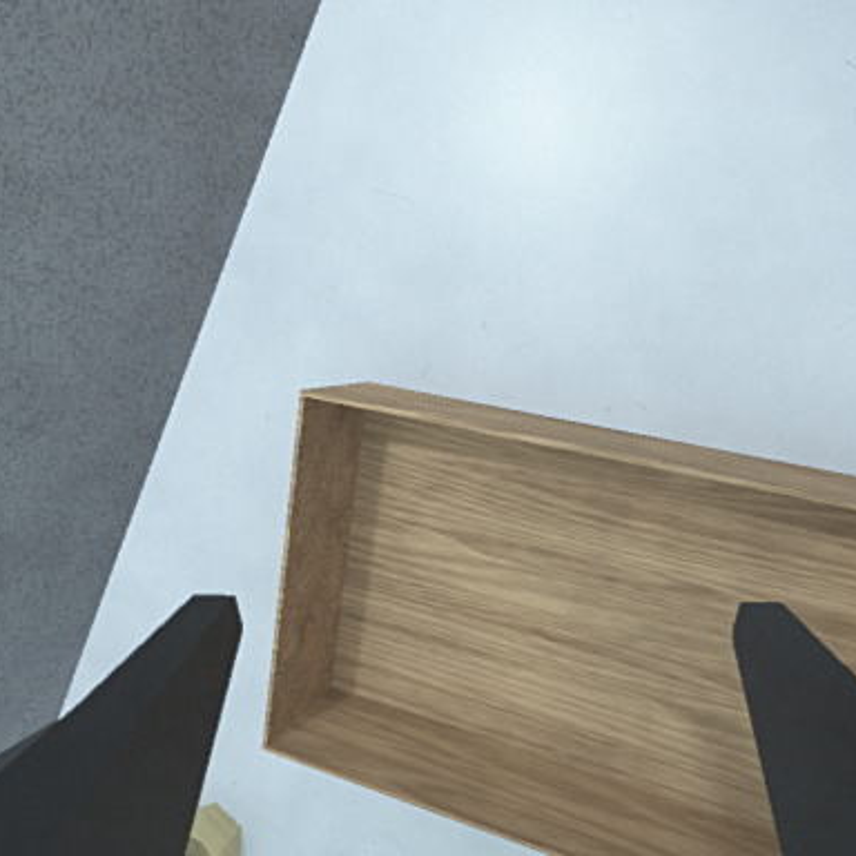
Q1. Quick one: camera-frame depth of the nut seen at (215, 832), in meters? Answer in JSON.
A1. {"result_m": 0.351}

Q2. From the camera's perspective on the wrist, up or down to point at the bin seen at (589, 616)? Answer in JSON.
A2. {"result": "down"}

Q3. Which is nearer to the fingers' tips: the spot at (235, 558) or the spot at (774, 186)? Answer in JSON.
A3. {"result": "spot at (774, 186)"}

